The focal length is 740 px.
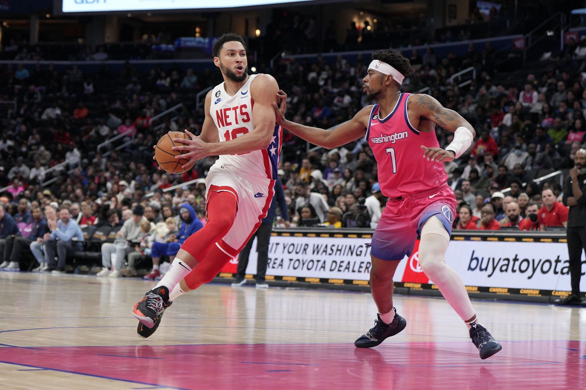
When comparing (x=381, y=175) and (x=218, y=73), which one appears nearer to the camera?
(x=381, y=175)

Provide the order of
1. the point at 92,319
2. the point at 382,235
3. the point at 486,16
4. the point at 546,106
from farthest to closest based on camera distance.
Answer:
1. the point at 486,16
2. the point at 546,106
3. the point at 92,319
4. the point at 382,235

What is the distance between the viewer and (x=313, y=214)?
1427cm

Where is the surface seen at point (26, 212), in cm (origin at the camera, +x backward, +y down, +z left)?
(-1805, 42, 654)

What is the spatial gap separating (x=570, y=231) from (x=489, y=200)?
358 centimetres

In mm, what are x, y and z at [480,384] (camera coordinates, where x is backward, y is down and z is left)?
(-3354, 866, -854)

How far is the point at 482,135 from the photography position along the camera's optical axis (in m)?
16.2

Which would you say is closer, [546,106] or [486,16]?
[546,106]

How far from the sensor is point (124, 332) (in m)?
5.07

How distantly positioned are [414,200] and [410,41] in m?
23.7

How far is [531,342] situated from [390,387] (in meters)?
2.58

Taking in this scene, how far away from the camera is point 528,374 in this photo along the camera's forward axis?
374cm

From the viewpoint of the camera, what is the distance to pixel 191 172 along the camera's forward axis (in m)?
20.3

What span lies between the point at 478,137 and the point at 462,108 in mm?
1782

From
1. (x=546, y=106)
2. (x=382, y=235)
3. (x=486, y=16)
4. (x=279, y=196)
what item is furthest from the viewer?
(x=486, y=16)

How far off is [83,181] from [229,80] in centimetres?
1867

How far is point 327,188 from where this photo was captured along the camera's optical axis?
16.3 metres

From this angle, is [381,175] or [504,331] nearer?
[381,175]

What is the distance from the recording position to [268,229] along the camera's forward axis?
1180 cm

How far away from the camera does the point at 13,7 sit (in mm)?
33875

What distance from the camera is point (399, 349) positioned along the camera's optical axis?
4.80 meters

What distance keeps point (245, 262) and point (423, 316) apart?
18.0 feet

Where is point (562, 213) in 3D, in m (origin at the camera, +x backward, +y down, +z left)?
(-11.27, 0.28, -4.12)
